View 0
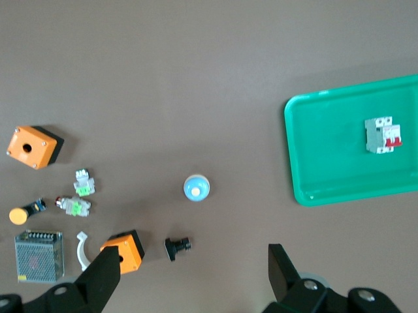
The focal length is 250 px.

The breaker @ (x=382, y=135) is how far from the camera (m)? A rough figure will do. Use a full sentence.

In camera coordinates, the breaker @ (x=382, y=135) has a depth of 0.53 m.

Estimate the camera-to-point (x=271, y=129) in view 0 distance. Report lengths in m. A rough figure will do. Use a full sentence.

Looking through the camera, point (x=271, y=129) in view 0 is about 0.60 m away.

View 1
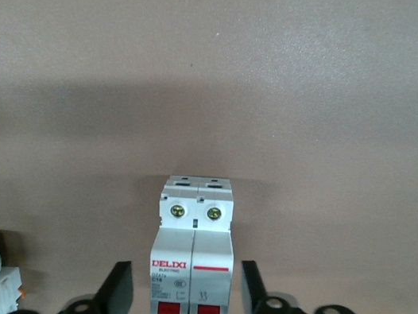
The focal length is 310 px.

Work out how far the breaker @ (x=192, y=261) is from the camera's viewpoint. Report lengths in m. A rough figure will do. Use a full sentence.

The camera sees the breaker @ (x=192, y=261) at a depth of 0.13 m.

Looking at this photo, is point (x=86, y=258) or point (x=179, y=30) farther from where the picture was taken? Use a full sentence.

Of point (x=86, y=258) and point (x=179, y=30), the one with the larger depth is point (x=86, y=258).

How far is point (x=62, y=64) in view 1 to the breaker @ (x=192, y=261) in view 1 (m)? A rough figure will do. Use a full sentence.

The segment joining point (x=62, y=64) in view 1 and the breaker @ (x=192, y=261) in view 1 has a length of 0.13 m.

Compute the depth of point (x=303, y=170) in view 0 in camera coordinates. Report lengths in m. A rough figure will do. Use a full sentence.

The camera is separated from point (x=303, y=170) in view 0 by 0.62 m.

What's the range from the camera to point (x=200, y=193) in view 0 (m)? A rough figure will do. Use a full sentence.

Point (x=200, y=193) in view 0 sits 0.60 m from the camera.

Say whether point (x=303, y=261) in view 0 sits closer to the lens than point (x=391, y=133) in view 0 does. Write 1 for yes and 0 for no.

0

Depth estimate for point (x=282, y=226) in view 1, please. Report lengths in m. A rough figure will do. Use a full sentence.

Point (x=282, y=226) in view 1 sits 0.20 m from the camera.

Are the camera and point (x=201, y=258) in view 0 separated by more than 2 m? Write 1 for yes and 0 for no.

0

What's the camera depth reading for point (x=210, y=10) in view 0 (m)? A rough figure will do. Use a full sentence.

Along the camera's viewing axis, point (x=210, y=10) in view 0 is 0.56 m out.

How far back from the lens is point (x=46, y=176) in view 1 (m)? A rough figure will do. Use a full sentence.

The estimated depth of point (x=46, y=176) in view 1 from the camera is 0.19 m.

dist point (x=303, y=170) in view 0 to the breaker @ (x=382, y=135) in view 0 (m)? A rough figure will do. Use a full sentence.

Measured point to point, point (x=303, y=170) in view 0 and the breaker @ (x=382, y=135) in view 0 are 0.18 m apart.

